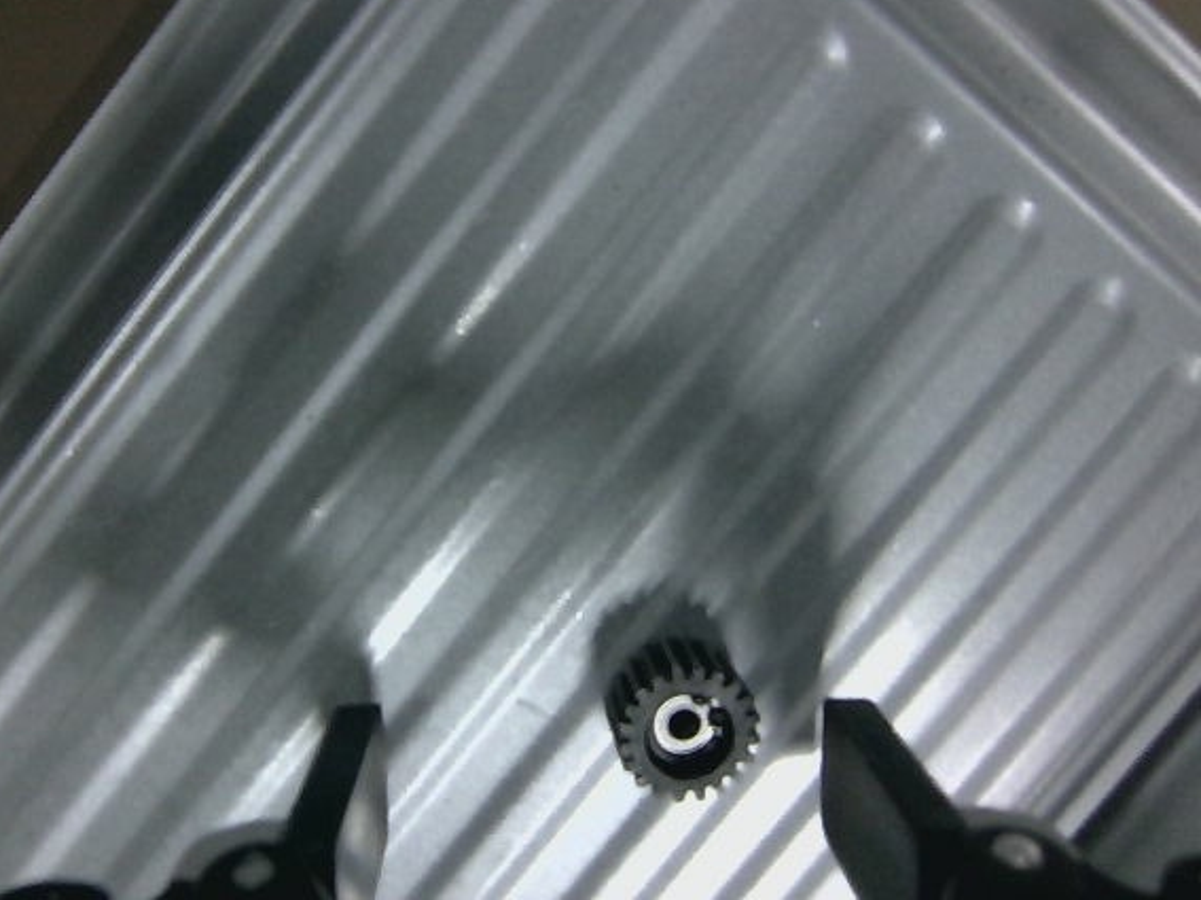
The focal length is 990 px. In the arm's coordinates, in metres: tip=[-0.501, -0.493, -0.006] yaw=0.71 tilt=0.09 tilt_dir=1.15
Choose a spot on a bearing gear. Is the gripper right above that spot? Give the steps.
Bearing gear: pixel (680, 708)
Where the gripper would land: (600, 746)
Offset right in the picture ≈ 0.009 m
Offset up in the picture ≈ 0.012 m
Picture right, in the arm's axes = (cos(yaw), sin(yaw)) = (cos(0.71), sin(0.71)) = (0.758, 0.652)
Picture up, in the arm's axes = (-sin(yaw), cos(yaw)) = (-0.652, 0.758)
Move = offset right × picture right + offset up × picture up = 0.009 × (0.758, 0.652) + 0.012 × (-0.652, 0.758) = (-0.001, 0.015) m
New position = tip + move = (-0.501, -0.493) + (-0.001, 0.015) = (-0.502, -0.478) m
Distance to move = √((-0.001)² + 0.015²) = 0.015 m
Lined up (within 0.02 m)? 0.015 < 0.02, so yes
